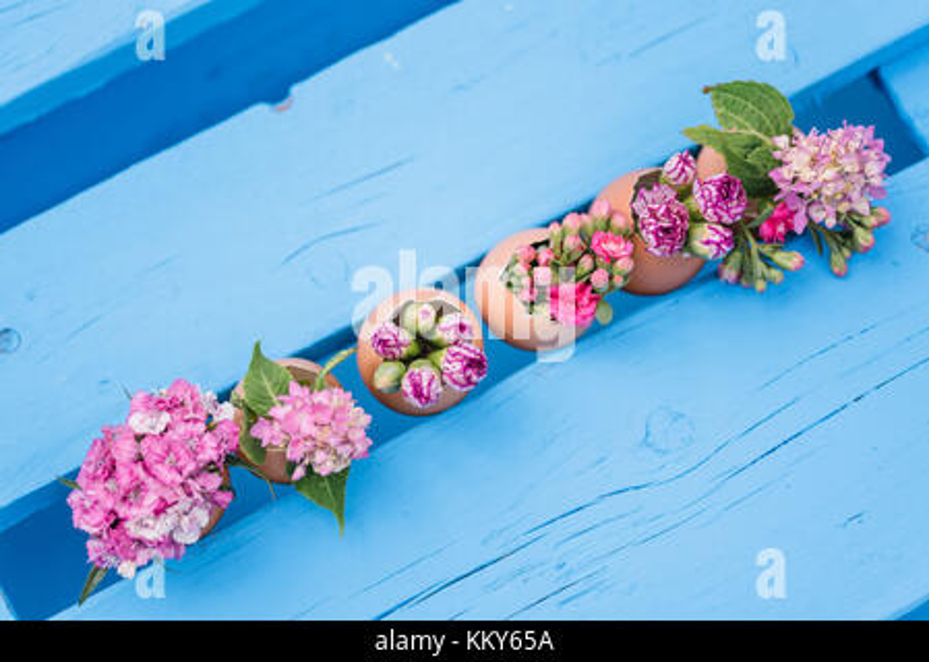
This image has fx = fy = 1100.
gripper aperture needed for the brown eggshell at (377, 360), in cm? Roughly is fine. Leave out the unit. 4
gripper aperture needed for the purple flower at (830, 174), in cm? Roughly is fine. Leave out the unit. 4
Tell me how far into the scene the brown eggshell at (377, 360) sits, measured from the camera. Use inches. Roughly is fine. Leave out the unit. 15
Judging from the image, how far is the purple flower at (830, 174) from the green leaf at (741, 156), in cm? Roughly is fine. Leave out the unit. 3
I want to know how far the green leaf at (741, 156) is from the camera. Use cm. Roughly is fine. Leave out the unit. 38
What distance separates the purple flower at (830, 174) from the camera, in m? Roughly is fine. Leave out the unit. 0.36
